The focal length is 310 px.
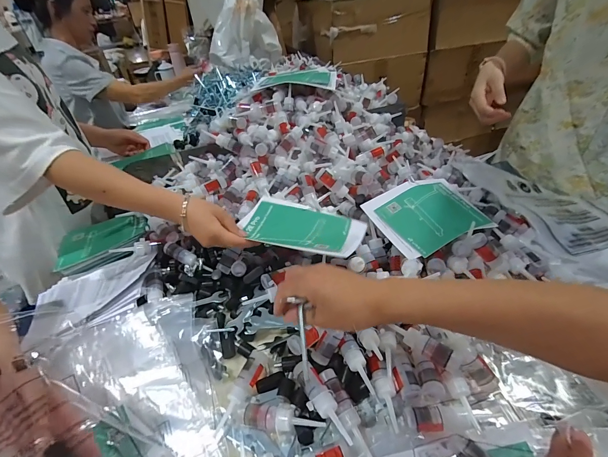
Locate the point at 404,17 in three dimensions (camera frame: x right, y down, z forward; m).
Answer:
(0.479, -1.009, 1.478)

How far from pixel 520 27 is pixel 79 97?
141.9cm

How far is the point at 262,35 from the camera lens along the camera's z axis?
1.381 m

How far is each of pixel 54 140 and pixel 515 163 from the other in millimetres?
933

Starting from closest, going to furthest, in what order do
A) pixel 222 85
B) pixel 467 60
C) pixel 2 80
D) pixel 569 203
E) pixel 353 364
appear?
1. pixel 353 364
2. pixel 2 80
3. pixel 569 203
4. pixel 222 85
5. pixel 467 60

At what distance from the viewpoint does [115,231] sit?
694 millimetres

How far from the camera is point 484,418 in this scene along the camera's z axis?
379mm

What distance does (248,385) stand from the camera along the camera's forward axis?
410 mm

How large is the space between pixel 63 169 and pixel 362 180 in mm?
507

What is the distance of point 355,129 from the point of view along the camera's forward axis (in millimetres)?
738

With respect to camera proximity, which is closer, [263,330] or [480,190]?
[263,330]

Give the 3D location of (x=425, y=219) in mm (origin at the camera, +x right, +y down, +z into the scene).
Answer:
(202, -14, 515)

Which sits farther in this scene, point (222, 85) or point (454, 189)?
point (222, 85)

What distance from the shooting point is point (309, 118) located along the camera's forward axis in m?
0.711

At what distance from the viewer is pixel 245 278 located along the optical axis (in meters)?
0.525

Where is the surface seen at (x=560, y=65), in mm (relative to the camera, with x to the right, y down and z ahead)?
(490, -311, 592)

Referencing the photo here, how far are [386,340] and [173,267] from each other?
0.394 meters

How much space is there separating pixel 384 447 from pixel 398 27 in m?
1.719

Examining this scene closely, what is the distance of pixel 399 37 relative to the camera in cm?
152.8

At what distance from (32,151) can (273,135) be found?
42.4 centimetres

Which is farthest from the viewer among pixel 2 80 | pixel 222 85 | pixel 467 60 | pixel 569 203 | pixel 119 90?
pixel 467 60

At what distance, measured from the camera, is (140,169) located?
725mm

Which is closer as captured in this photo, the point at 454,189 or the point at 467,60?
the point at 454,189
